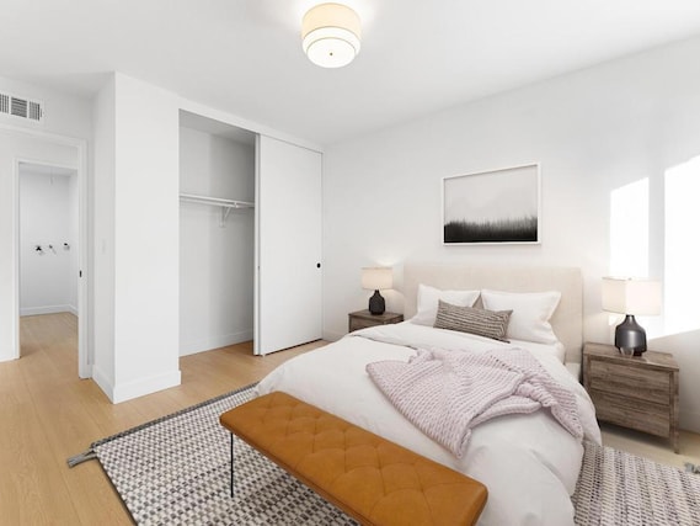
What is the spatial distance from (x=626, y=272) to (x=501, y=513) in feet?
7.36

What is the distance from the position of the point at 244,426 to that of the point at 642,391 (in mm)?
2418

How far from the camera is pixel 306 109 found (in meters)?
3.42

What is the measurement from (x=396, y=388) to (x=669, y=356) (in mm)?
2044

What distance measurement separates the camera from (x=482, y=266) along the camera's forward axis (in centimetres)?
320

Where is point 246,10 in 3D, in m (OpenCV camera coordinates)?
(-0.62, -1.50, 2.01)

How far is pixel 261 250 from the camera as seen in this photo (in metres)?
3.85

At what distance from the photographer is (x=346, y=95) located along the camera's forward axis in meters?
3.13

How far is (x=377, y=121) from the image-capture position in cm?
378

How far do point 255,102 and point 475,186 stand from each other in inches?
88.8

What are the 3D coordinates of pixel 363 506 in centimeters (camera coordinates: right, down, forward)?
(4, 78, 110)

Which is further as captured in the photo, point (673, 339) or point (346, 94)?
point (346, 94)

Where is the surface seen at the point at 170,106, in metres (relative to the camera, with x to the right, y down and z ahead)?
(-1.59, -1.38, 2.96)

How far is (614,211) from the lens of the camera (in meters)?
2.66

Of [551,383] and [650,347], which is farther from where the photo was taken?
[650,347]

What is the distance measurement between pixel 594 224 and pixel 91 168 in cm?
440

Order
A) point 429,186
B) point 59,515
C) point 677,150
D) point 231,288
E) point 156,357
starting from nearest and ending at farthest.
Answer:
point 59,515, point 677,150, point 156,357, point 429,186, point 231,288

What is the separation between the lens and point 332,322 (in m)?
4.55

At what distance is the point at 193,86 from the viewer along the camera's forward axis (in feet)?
9.54

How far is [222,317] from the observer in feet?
14.0

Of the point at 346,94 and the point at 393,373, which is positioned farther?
the point at 346,94

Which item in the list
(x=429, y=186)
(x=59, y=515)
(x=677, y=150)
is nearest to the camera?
(x=59, y=515)

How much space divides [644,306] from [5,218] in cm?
577
